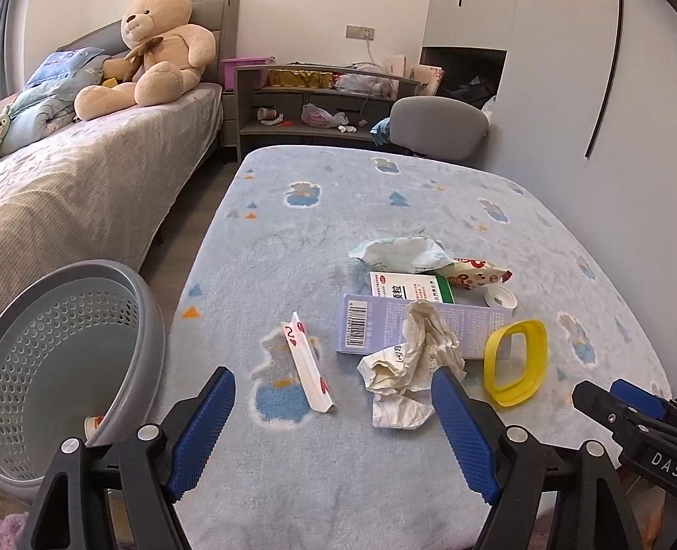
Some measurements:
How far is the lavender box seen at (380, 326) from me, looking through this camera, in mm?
217

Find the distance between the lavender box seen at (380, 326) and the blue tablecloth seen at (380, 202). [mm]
275

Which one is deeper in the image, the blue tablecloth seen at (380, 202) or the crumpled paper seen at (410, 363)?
blue tablecloth

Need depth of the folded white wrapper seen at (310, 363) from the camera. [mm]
212

